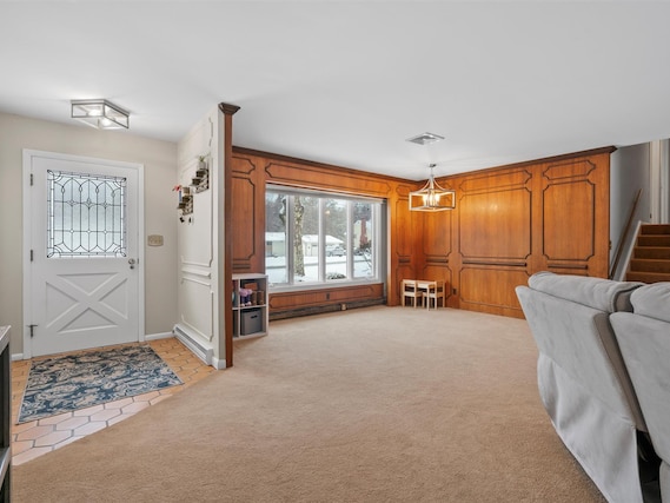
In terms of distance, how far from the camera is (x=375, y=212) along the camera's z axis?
22.8 ft

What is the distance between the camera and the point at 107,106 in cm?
336

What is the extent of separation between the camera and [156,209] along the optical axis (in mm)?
4425

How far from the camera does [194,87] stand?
306cm

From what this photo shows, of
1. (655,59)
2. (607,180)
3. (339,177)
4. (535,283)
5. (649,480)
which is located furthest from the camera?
(339,177)

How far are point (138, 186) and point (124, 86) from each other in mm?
1489

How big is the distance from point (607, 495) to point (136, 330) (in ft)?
14.4

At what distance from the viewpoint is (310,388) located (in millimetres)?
2888

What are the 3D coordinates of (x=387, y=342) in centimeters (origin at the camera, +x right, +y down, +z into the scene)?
(61, 103, 423)

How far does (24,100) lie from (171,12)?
219 centimetres

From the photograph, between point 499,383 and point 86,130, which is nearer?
point 499,383

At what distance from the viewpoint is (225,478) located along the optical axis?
1.78 m

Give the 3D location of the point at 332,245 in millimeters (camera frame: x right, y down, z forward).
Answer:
(-31, -101, 6420)

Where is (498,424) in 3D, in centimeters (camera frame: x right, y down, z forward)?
(100, 106, 225)

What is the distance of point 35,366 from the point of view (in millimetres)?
3485

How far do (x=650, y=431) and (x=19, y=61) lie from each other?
13.3 ft

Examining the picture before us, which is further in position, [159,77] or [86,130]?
[86,130]

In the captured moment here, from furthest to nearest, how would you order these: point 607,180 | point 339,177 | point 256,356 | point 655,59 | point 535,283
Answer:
point 339,177
point 607,180
point 256,356
point 655,59
point 535,283

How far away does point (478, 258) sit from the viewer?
6.23 metres

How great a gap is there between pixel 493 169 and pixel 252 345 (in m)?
4.60

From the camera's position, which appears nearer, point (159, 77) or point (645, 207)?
point (159, 77)

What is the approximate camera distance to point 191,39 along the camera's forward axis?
2347 mm

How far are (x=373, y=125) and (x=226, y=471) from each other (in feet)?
11.1
